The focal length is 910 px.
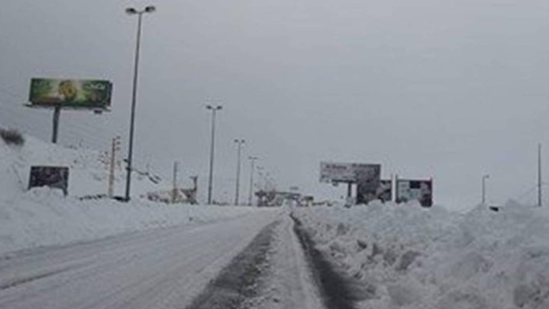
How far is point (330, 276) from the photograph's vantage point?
16.9m

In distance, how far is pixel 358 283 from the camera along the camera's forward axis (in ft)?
51.3

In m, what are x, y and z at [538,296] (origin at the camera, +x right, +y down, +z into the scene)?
(2.74, 1.47, 9.40)

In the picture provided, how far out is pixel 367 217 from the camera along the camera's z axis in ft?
105

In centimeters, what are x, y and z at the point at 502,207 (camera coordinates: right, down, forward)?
(456, 105, 1819)

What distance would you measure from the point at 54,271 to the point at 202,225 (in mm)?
32195

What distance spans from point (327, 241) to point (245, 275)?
14002 mm

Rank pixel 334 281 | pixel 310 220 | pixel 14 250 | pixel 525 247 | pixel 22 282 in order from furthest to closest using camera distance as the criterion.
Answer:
pixel 310 220, pixel 14 250, pixel 334 281, pixel 22 282, pixel 525 247

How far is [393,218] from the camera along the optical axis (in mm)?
26203

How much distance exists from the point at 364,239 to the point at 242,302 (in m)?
12.1

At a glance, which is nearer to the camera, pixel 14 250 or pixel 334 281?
pixel 334 281

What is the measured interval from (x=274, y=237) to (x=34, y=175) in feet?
117

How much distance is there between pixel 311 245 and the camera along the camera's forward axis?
28516 millimetres

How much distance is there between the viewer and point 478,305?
10055mm

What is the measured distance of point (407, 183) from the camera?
5231 centimetres

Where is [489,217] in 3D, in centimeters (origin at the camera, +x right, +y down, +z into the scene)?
(423, 124, 1781)

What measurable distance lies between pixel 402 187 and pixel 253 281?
125ft

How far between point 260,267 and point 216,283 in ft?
12.5

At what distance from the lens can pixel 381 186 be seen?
2650 inches

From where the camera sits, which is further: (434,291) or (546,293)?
(434,291)

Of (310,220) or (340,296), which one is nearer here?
(340,296)

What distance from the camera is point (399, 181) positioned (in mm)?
52938

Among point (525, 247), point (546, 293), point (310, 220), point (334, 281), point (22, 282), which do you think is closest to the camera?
point (546, 293)
